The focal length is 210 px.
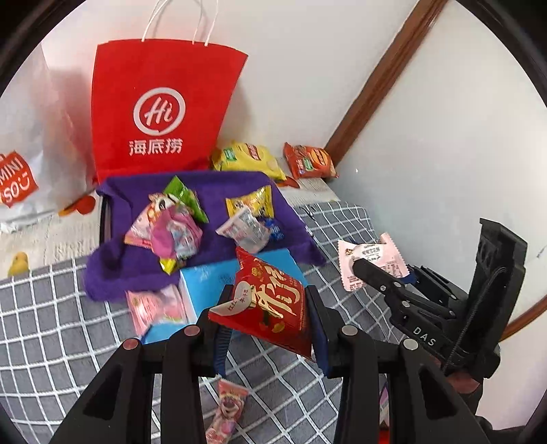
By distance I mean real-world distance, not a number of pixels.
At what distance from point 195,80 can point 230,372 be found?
40.2cm

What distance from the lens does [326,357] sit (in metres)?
0.068

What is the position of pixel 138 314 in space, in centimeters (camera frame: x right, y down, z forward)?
(-15.3, 8.9, 19.9)

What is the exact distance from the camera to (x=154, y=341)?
0.204 m

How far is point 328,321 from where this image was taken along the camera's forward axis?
84 millimetres

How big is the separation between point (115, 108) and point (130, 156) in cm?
9.6

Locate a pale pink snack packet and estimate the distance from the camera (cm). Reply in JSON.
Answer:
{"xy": [386, 254], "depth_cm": 18.7}

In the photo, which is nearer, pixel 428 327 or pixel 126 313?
pixel 428 327

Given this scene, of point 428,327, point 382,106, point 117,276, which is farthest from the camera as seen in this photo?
point 382,106

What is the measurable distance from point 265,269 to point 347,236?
41.3cm

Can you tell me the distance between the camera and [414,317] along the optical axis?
0.113 meters

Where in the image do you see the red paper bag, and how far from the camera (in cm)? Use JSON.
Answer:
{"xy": [160, 113], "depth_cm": 25.1}

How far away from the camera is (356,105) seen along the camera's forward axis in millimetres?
540

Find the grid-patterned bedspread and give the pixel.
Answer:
(51, 307)

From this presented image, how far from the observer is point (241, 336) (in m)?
0.253

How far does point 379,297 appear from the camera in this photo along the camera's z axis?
1.264 ft

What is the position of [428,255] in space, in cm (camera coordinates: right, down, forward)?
(47.4, 5.3, 49.5)

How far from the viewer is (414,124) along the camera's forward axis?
1.446 ft

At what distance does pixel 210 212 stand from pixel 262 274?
28.2cm

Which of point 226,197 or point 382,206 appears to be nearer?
point 226,197

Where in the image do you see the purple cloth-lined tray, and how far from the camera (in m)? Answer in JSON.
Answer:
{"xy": [212, 246], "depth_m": 0.318}

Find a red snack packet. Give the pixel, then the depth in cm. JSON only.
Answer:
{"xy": [269, 301], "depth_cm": 9.2}

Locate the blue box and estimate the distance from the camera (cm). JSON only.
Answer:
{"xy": [204, 283], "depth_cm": 22.0}
